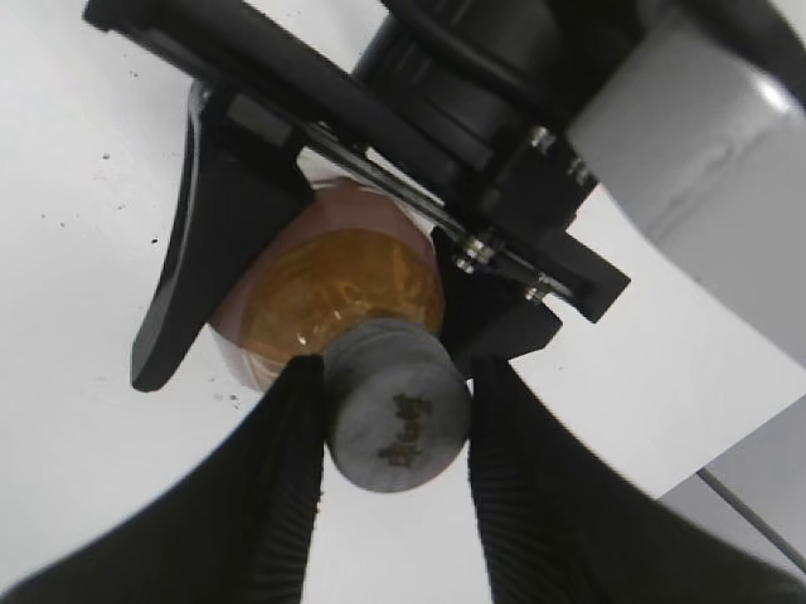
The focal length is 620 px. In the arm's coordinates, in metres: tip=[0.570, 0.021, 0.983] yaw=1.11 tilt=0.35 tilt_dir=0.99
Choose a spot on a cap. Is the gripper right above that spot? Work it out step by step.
Cap: at (397, 422)
Where the gripper would land: (400, 408)
Gap right in the picture ≈ -0.004 m
Gap up in the picture ≈ 0.007 m, ignoring height (the point only appears below the landing spot because of the viewpoint)
Picture right, in the arm's axes = (cos(yaw), sin(yaw)) = (cos(1.11), sin(1.11)) = (0.445, 0.896)
Picture up, in the arm's axes = (-sin(yaw), cos(yaw)) = (-0.896, 0.445)
Move = gap right · picture right + gap up · picture up = -0.004 · (0.445, 0.896) + 0.007 · (-0.896, 0.445) = (-0.008, 0.000) m
Target = tip + move = (0.570, 0.021) + (-0.008, 0.000) = (0.562, 0.021) m
Length of the move = √((-0.008)² + 0.000²) = 0.008 m
Lined up (within 0.02 m)? 0.008 < 0.02, so yes
